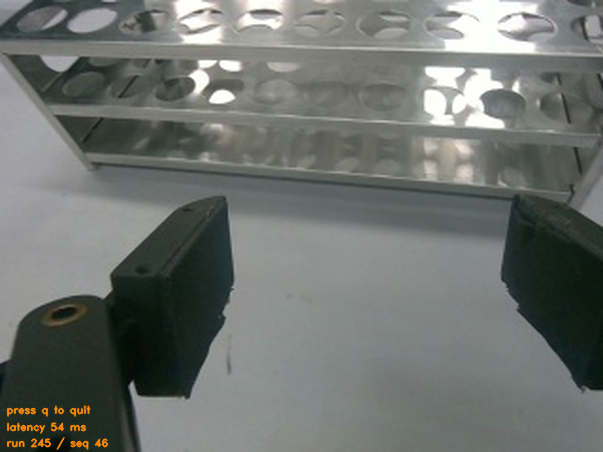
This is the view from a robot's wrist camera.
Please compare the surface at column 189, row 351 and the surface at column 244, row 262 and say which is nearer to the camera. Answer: The surface at column 189, row 351.
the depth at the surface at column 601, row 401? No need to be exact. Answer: 0.12 meters.
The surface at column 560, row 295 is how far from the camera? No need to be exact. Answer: 0.08 meters.
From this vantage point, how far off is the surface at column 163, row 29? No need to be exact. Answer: 0.16 meters.
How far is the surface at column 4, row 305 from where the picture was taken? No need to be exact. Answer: 0.18 meters.
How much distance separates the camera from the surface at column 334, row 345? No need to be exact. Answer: 0.15 meters.
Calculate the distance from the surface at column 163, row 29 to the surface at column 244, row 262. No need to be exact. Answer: 0.10 meters.
